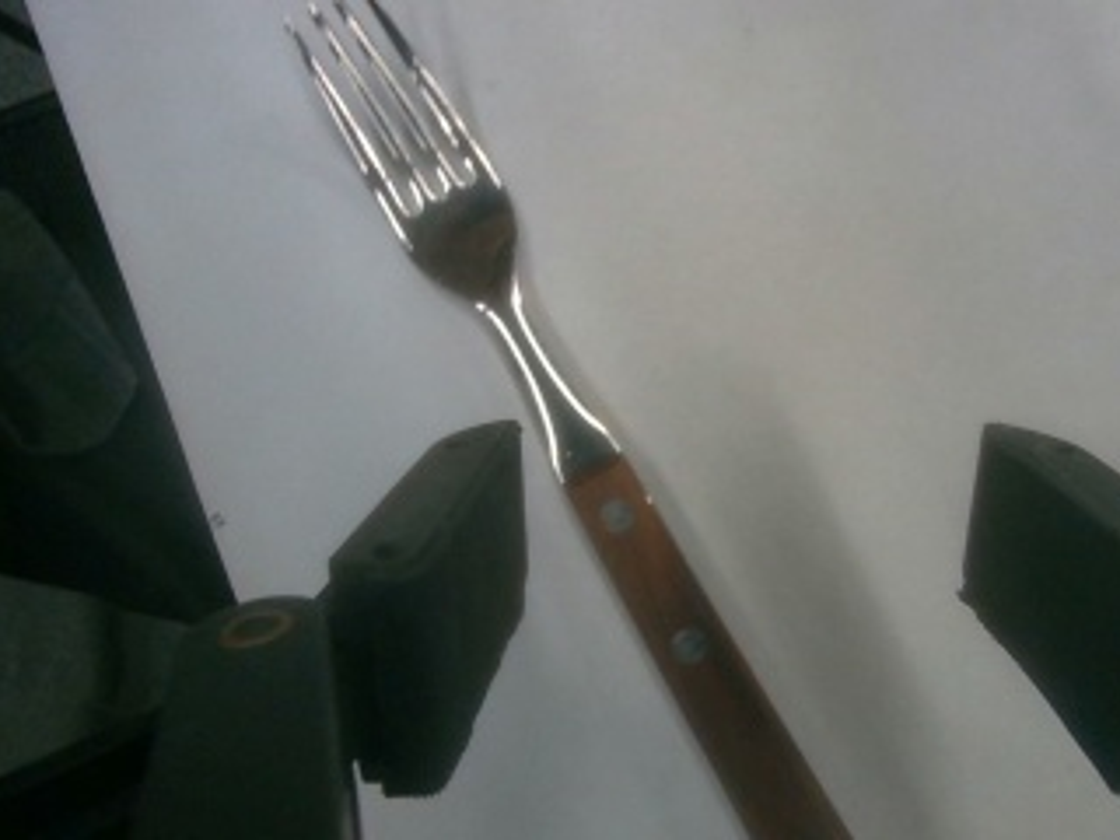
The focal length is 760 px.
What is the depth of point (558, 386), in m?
0.153
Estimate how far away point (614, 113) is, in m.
0.161
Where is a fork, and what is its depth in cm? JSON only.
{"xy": [418, 155], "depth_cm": 16.0}
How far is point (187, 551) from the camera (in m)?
0.212
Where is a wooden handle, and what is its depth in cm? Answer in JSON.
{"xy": [768, 782], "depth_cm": 13.3}
